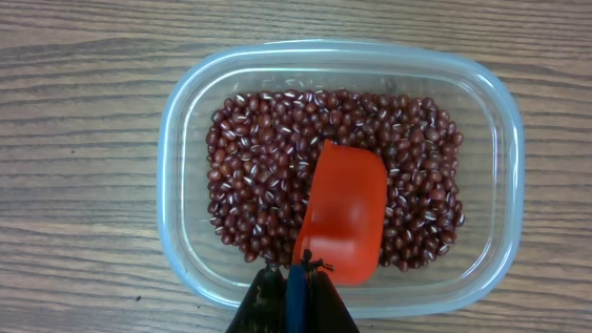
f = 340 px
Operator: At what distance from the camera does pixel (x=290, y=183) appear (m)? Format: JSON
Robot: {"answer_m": 0.169}
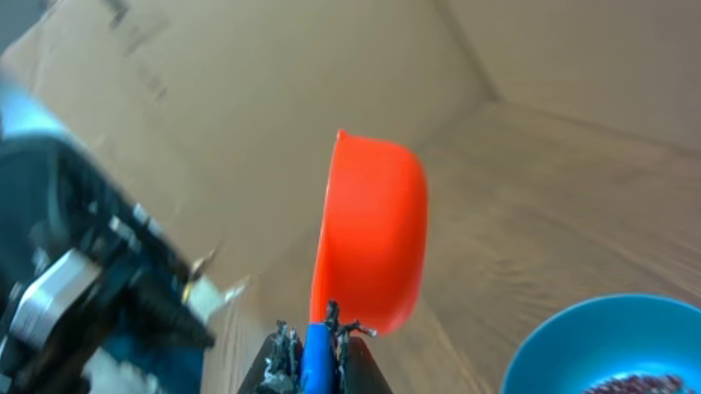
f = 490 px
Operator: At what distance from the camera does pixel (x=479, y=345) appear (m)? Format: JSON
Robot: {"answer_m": 0.580}
